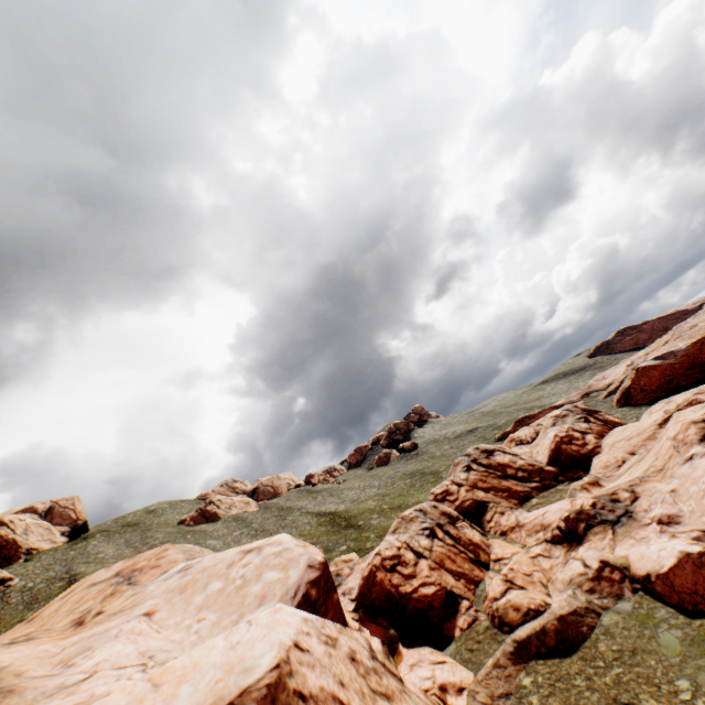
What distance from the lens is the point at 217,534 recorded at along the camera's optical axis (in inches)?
2781

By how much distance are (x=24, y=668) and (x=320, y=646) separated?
10.6 meters

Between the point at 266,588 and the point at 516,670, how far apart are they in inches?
741

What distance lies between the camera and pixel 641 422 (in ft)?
145

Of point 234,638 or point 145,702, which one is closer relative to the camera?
point 145,702

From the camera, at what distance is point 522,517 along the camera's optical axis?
37.4 meters

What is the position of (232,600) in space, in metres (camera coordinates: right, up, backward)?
(-4.56, -9.47, -13.45)

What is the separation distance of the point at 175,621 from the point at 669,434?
129 ft

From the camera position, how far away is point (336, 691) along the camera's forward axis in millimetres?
7676

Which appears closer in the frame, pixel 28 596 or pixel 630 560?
pixel 630 560

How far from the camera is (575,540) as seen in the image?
1173 inches

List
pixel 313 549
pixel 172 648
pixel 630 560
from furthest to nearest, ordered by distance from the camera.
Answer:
pixel 630 560
pixel 313 549
pixel 172 648

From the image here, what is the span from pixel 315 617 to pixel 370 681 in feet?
6.79

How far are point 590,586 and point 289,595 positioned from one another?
23199 mm

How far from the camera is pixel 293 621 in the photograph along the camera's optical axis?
9.17 metres

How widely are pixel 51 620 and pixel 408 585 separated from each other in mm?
24029

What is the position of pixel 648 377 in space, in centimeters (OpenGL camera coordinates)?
(4615, -387, -5500)

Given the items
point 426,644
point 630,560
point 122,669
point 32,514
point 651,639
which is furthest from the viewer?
point 32,514

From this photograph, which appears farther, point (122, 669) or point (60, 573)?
point (60, 573)

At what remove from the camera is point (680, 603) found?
68.1ft

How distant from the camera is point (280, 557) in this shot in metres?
14.9

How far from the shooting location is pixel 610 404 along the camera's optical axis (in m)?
62.1

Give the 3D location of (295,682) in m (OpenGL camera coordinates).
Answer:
(-1.16, -6.74, -7.20)
